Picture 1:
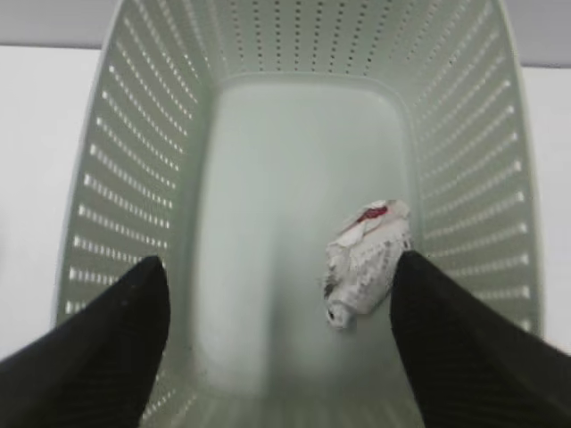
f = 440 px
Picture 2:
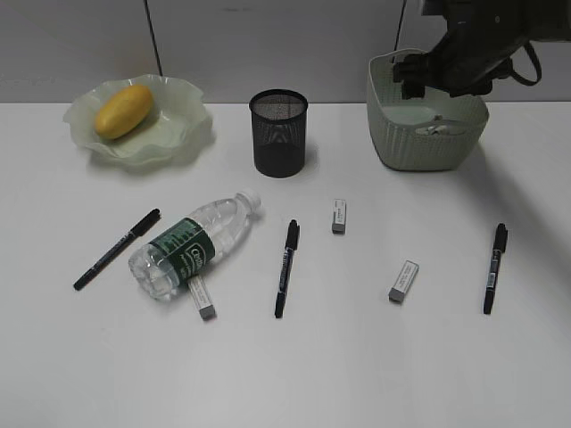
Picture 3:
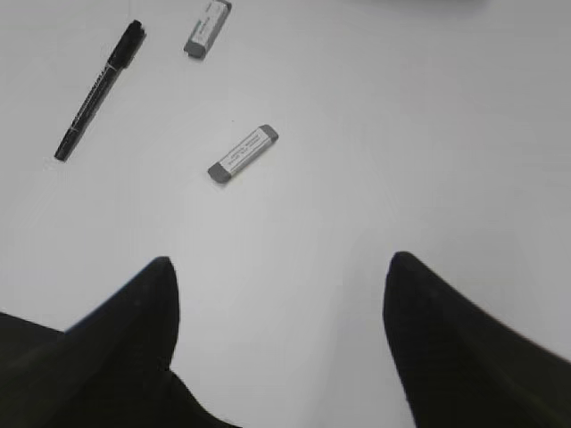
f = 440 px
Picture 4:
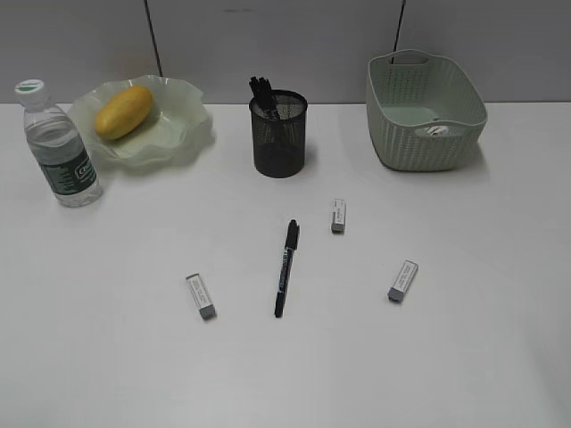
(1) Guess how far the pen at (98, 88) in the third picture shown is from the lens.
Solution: 0.370 meters
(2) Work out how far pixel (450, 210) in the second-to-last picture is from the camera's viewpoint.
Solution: 0.343 meters
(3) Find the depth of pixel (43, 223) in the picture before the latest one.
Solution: 0.350 meters
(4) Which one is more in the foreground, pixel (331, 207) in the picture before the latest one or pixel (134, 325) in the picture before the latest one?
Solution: Pixel (134, 325) in the picture before the latest one
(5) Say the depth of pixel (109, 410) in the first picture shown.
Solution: 0.083 meters
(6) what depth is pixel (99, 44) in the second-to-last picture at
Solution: 0.389 meters
